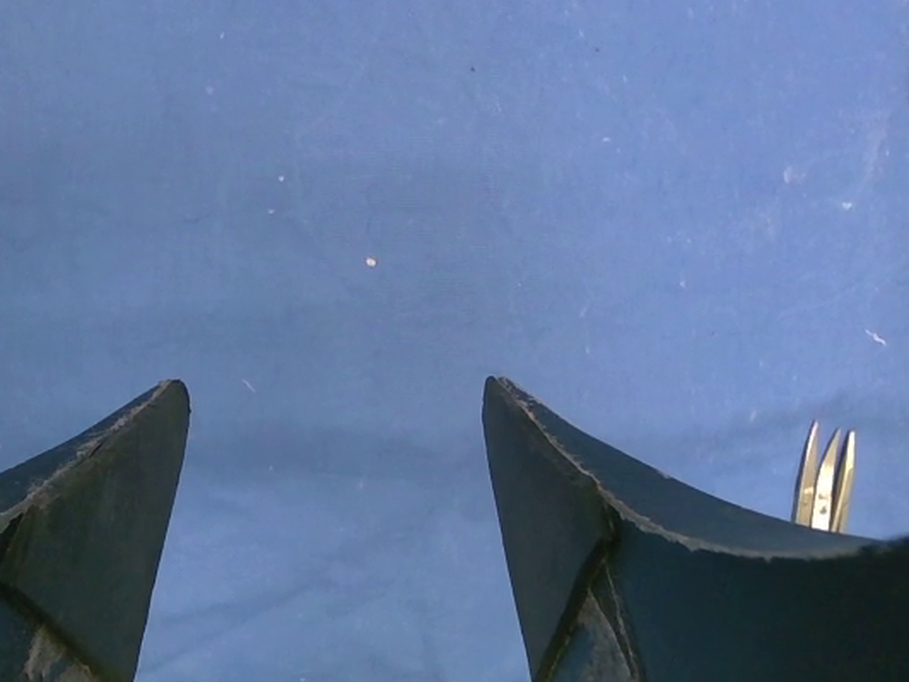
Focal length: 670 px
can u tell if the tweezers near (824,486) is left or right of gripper right
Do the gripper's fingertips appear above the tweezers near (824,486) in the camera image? yes
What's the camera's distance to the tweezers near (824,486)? 0.358 m
